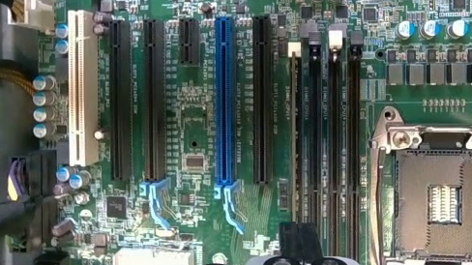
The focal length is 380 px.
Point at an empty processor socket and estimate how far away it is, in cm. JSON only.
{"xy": [442, 202], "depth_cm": 20.0}
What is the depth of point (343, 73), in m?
0.206
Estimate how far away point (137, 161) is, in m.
0.220
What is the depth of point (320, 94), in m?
0.204
